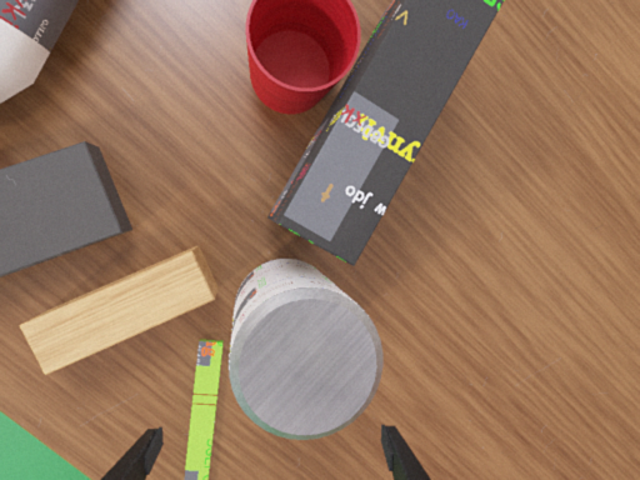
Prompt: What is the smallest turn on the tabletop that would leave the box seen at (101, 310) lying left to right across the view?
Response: 23°

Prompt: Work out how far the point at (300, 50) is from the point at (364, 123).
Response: 0.120 m

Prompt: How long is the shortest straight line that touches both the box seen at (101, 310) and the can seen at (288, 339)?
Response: 0.012 m

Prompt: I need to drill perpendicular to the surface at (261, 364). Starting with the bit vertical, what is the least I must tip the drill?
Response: 0°

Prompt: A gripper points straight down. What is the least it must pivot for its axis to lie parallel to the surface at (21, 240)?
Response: 90°

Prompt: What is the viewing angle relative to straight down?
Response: 10°

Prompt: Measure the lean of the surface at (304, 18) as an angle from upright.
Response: 2°

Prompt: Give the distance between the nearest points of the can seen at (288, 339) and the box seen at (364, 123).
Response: 0.013 m

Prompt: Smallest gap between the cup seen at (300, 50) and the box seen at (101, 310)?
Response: 0.097 m

